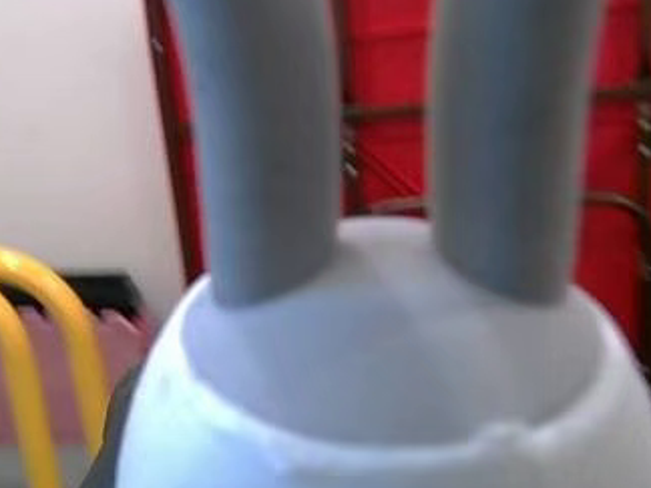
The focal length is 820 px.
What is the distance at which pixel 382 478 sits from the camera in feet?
0.18

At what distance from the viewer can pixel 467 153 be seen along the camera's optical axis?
6.3cm

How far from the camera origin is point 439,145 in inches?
2.56

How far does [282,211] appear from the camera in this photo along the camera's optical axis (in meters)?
0.06

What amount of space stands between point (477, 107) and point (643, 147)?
95.8cm

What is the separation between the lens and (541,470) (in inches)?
2.30

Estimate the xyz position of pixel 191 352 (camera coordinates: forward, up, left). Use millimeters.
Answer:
(64, -9, 11)

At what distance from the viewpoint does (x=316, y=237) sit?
0.206 ft

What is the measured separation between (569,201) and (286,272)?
22mm

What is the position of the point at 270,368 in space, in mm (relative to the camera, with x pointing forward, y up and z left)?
(60, -9, 4)

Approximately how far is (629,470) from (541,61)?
0.102ft

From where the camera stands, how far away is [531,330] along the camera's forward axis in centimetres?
6.5

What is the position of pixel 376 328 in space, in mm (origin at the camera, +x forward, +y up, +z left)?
(61, -6, -4)

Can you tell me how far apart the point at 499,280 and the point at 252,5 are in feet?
0.09

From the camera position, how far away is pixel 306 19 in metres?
0.06

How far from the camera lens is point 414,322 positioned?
0.06 meters

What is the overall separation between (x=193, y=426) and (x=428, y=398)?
1.7cm

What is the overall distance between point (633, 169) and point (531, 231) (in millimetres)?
958
